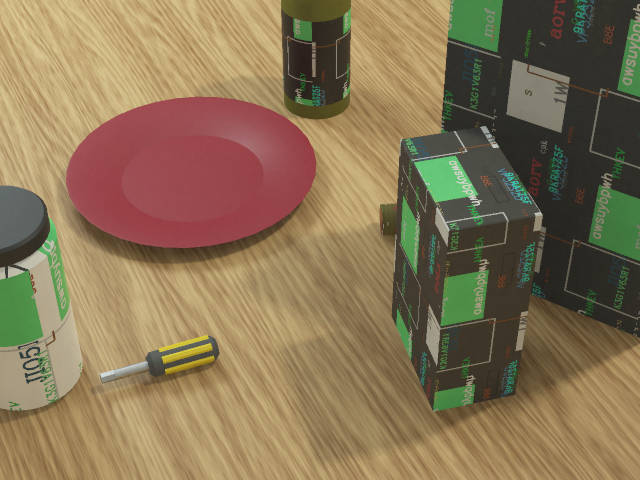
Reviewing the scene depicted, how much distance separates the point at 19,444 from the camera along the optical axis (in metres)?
0.790

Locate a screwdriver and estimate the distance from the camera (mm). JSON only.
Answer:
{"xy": [170, 359], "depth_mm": 825}

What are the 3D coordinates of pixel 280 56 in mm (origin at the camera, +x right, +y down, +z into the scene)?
(-40, -184, 1164)

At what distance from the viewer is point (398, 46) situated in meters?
1.178

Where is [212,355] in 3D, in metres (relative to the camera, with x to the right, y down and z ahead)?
(-0.077, 0.083, 0.836)

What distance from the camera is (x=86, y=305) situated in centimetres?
89.3

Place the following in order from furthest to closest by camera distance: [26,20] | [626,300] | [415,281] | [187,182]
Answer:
1. [26,20]
2. [187,182]
3. [626,300]
4. [415,281]

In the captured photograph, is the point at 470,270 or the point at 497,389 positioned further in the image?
the point at 497,389

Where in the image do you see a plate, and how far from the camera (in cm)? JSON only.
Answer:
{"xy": [191, 172], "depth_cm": 101.3}

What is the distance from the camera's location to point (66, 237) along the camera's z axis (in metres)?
0.954

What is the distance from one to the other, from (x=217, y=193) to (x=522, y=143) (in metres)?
0.288

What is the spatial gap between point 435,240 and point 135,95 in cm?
47.6

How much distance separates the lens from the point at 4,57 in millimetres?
1166

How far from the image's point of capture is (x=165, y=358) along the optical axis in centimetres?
82.5

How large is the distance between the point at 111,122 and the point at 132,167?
0.059 m

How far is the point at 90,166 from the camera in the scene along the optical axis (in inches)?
39.65

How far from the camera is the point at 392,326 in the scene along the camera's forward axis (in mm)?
874

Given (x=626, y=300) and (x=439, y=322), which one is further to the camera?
(x=626, y=300)

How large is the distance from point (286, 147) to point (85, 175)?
177 mm
